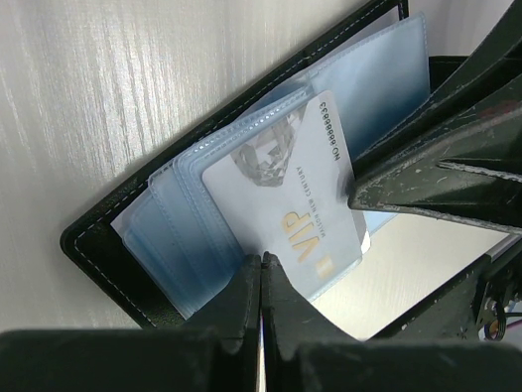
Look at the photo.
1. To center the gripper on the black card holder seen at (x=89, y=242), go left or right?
Relative to the end effector, the black card holder seen at (x=89, y=242) falls on the left.
